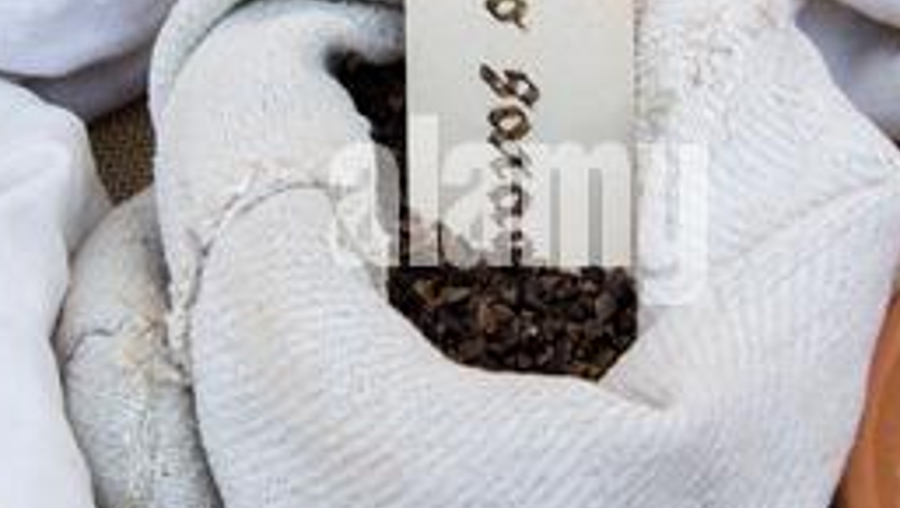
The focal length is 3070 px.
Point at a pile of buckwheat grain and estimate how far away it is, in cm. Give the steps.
Pixel: (499, 292)
Endpoints: (341, 68), (593, 380)
Apparent size = √((593 - 341)² + (380 - 68)²) = 401 px
True size ≈ 10.3 cm
Distance from the camera = focal length × true size / apparent size = 3070 × 10.3 / 401 = 78.9 cm
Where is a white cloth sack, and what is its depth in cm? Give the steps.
Pixel: (446, 453)
Endpoints: (124, 215), (824, 502)
Apparent size = √((824 - 124)² + (502 - 215)²) = 757 px
True size ≈ 18.3 cm
Distance from the camera = focal length × true size / apparent size = 3070 × 18.3 / 757 = 74.2 cm
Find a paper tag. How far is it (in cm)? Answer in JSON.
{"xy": [520, 5], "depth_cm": 78.5}
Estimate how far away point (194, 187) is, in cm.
77.1
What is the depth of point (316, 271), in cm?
74.3
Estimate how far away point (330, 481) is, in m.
0.725
